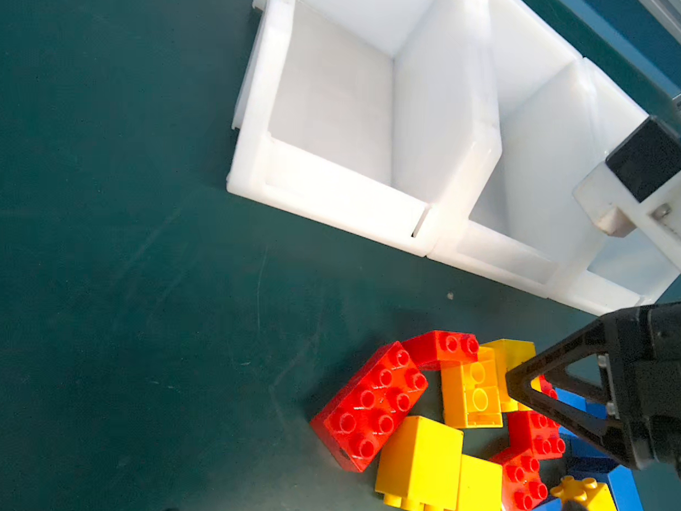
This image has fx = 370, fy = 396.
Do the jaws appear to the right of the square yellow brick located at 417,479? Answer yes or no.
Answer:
No.
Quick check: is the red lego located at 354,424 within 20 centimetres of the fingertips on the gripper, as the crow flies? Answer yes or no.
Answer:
Yes.
